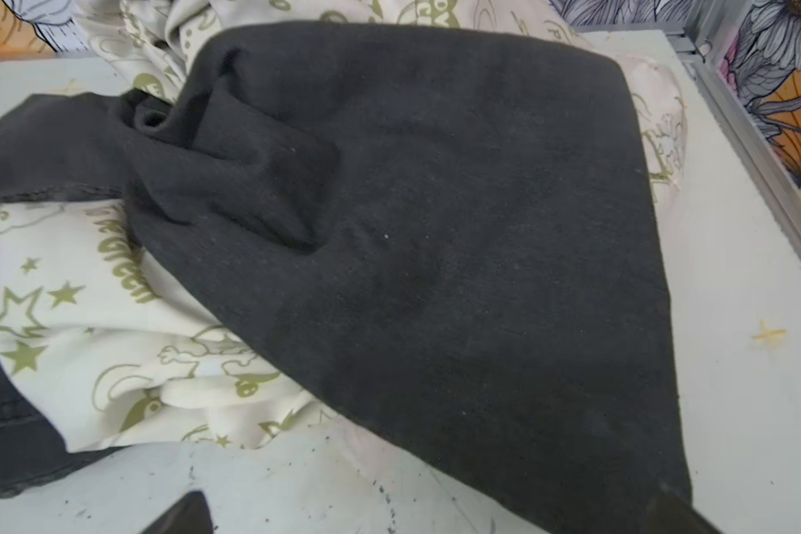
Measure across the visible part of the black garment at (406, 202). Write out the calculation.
True size: about 16.8 cm
Opposite edges: (302, 384), (503, 36)
Apparent size = sqrt((503 - 302)^2 + (384 - 36)^2) = 402 px
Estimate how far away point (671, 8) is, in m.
0.471
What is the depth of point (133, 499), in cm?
22.1
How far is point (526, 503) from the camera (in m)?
0.163
